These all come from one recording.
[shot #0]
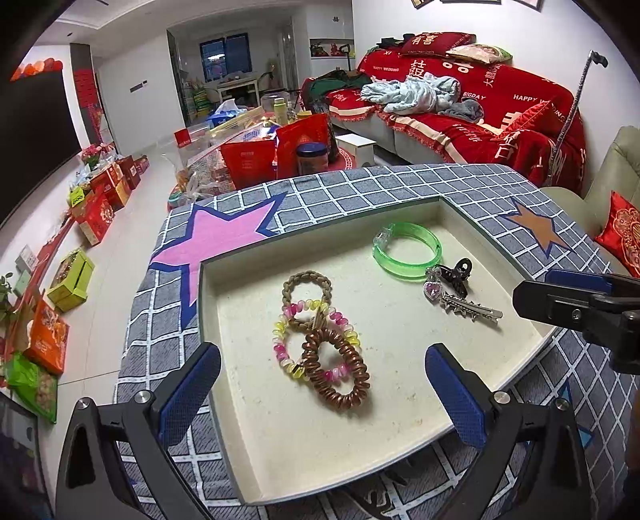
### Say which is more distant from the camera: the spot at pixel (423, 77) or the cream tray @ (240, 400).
the spot at pixel (423, 77)

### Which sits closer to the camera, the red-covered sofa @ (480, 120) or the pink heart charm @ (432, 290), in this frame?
the pink heart charm

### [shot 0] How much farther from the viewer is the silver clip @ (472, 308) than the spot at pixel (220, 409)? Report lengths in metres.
0.056 m

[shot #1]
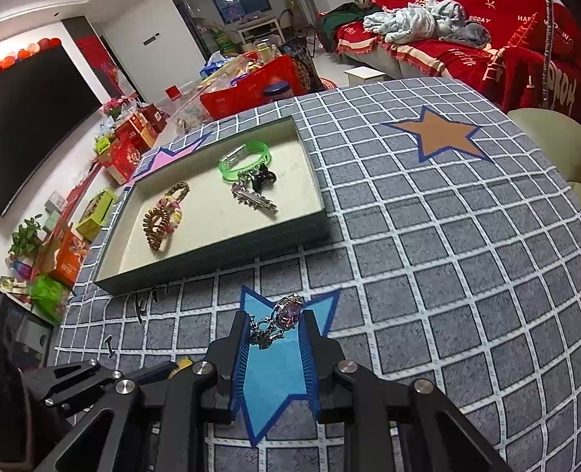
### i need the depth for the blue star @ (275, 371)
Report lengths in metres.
0.171 m

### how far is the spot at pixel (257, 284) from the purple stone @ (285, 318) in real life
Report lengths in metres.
0.105 m

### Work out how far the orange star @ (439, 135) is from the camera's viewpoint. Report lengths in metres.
0.285 m

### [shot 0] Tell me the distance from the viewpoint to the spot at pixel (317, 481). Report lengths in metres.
0.121 m

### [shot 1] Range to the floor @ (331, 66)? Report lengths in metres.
2.284 m

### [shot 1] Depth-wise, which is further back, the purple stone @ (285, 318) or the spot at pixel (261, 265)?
the spot at pixel (261, 265)

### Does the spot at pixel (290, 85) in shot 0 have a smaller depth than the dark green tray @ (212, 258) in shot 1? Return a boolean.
false

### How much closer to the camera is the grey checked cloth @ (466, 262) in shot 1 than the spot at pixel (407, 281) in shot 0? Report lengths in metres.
0.051 m

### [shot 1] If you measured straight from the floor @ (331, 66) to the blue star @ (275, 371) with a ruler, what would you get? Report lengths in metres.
2.889 m

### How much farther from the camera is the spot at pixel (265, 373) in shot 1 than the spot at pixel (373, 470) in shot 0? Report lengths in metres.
0.071 m

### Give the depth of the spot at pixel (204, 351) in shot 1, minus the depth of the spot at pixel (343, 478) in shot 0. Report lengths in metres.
0.075 m

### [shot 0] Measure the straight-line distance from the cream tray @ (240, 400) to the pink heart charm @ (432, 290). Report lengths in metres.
0.188 m

